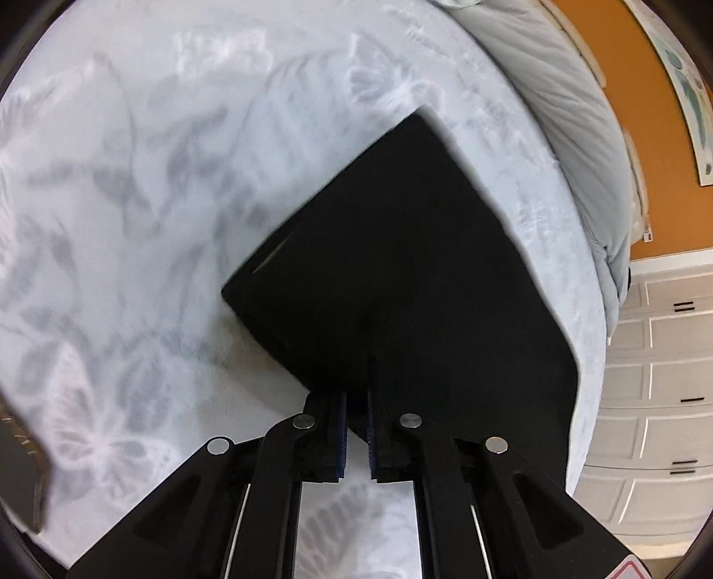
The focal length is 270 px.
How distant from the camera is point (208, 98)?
3.82 inches

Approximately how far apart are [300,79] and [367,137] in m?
0.06

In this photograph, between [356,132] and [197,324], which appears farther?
[356,132]

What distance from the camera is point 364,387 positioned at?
0.13 metres

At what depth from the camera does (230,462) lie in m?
0.06

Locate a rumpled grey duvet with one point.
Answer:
(575, 116)

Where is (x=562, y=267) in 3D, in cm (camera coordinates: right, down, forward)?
(37.4, -5.7, 40.1)

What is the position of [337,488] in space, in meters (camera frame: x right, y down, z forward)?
(-0.011, 0.100, 0.121)

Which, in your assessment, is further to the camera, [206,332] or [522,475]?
[206,332]

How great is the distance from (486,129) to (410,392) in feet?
1.07

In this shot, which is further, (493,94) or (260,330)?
(493,94)

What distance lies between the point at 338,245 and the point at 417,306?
5.7cm

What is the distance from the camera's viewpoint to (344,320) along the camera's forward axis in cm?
12.7

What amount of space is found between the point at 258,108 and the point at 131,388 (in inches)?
5.71

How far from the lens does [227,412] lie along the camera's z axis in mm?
98

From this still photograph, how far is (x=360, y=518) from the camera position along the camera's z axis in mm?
126

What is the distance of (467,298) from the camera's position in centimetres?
18.0

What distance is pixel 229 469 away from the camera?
0.191ft
